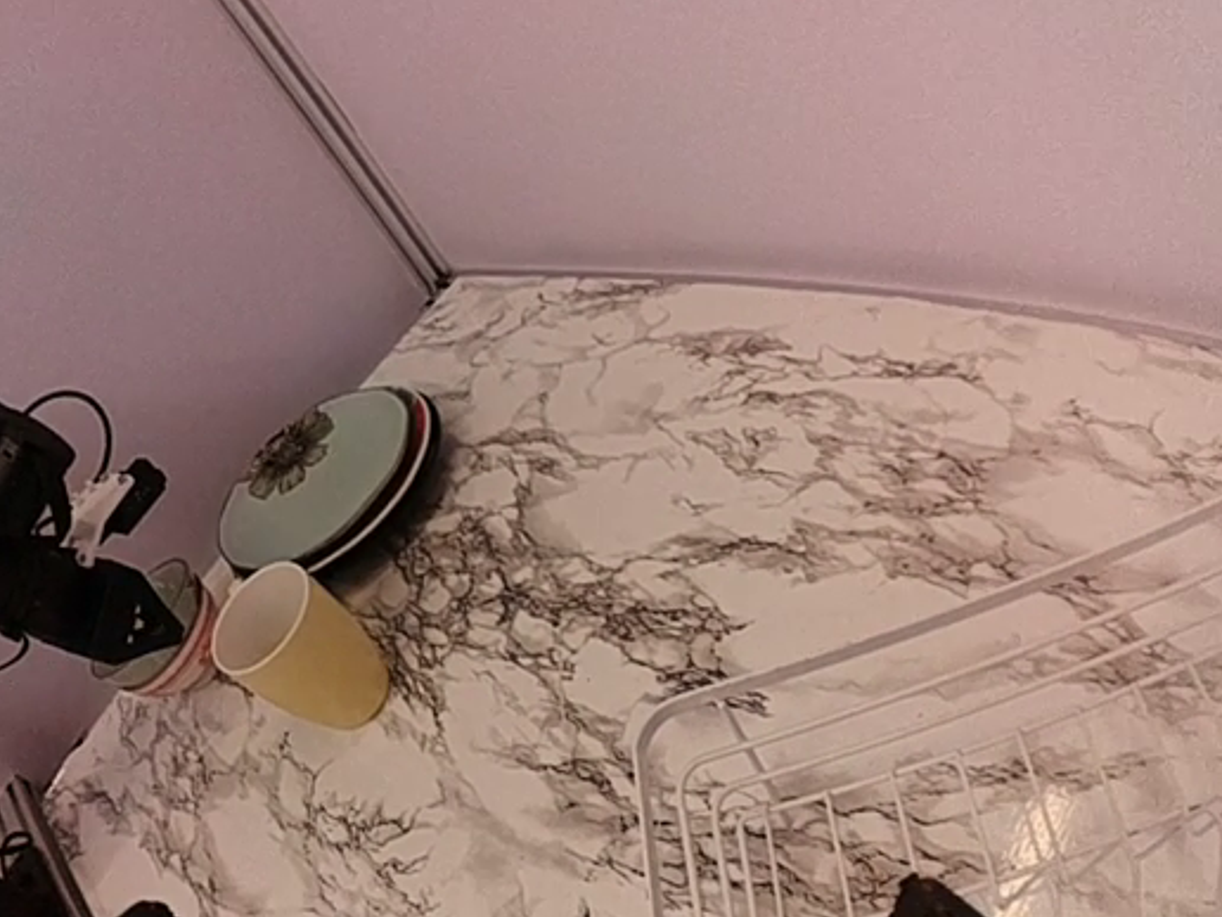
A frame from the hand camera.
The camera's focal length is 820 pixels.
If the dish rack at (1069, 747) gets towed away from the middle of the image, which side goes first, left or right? right
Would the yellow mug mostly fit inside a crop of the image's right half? no
